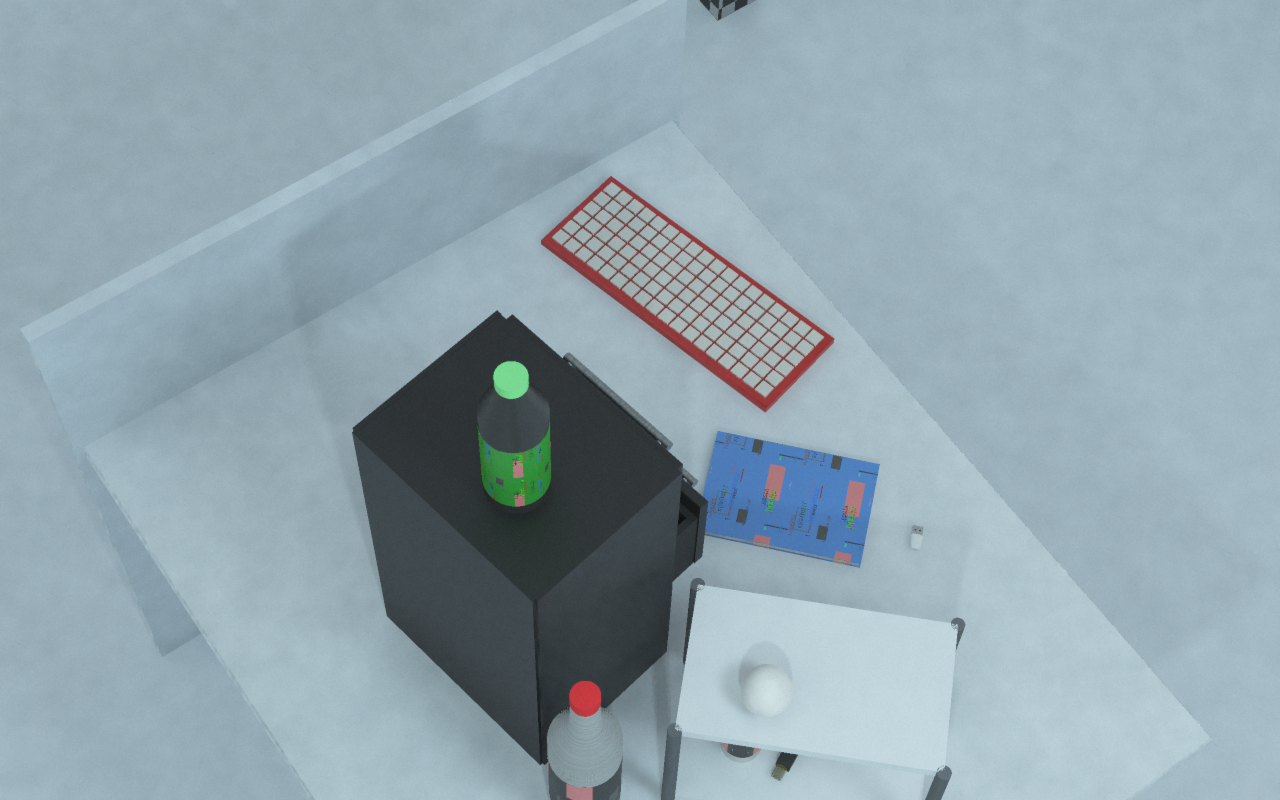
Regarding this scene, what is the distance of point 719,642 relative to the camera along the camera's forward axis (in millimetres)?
2211

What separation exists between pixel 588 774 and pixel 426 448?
37.0cm

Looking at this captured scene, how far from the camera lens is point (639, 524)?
2058 millimetres

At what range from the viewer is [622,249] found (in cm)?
266.7

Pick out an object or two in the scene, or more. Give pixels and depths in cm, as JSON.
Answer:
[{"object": "plug", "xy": [916, 538], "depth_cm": 248.8}]

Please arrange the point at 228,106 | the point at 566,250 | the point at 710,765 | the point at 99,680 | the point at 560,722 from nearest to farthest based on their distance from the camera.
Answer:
the point at 560,722 → the point at 710,765 → the point at 566,250 → the point at 99,680 → the point at 228,106

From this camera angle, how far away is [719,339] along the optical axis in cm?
260.6

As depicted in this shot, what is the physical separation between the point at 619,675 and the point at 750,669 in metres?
0.23

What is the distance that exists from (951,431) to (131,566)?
1.22 meters

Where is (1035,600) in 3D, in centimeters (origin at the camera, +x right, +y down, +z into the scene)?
(44.7, 22.7, 246.4)

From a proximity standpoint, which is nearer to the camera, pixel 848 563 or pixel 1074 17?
pixel 848 563

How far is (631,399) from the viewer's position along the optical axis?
2.58 m

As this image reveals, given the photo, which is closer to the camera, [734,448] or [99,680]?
[734,448]

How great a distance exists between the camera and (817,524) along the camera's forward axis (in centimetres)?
249.3

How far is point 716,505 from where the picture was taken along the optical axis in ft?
8.21

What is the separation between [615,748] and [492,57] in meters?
1.72

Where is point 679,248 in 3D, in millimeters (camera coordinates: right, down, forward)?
(48, -186, 2669)

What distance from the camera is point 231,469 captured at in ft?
8.28
